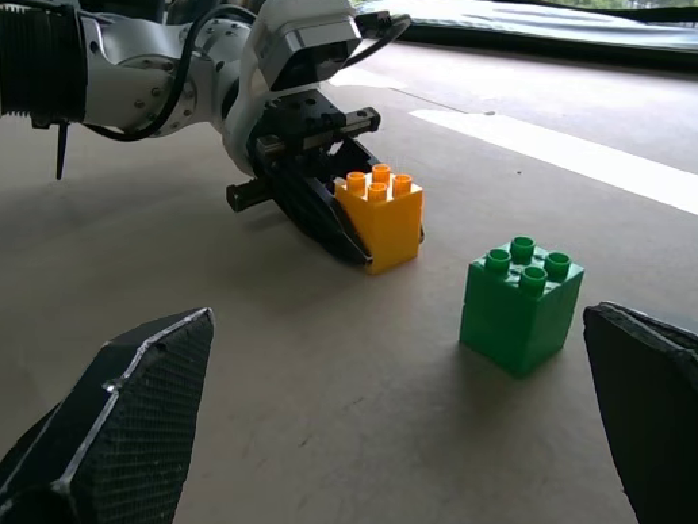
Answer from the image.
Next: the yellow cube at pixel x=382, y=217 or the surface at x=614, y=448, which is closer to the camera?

The surface at x=614, y=448

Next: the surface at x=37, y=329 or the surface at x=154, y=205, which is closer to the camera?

The surface at x=37, y=329

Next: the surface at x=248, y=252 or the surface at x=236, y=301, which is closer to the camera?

The surface at x=236, y=301

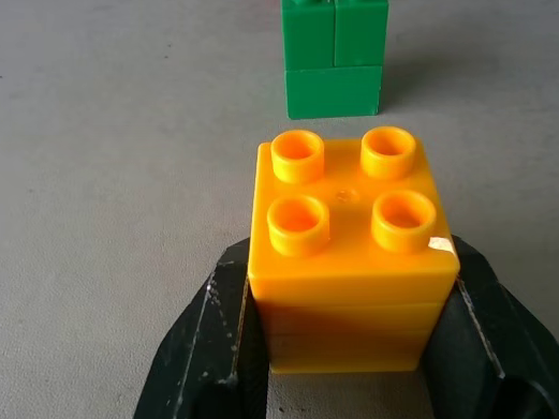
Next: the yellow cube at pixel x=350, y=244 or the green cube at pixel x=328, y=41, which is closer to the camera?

The yellow cube

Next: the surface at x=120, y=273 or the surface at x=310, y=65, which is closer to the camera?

The surface at x=120, y=273

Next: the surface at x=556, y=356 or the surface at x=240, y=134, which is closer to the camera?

The surface at x=556, y=356

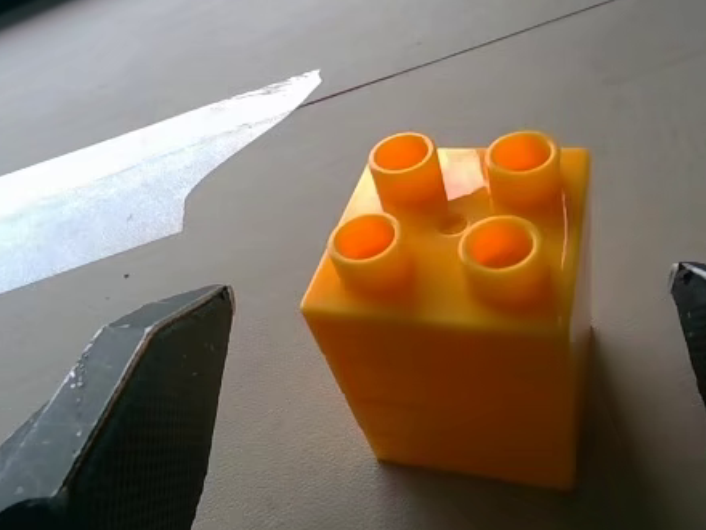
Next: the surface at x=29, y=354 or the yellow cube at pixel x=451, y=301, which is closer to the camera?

The yellow cube at pixel x=451, y=301

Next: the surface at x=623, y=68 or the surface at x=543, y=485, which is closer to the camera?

The surface at x=543, y=485

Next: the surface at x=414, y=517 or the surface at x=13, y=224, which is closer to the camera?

The surface at x=414, y=517

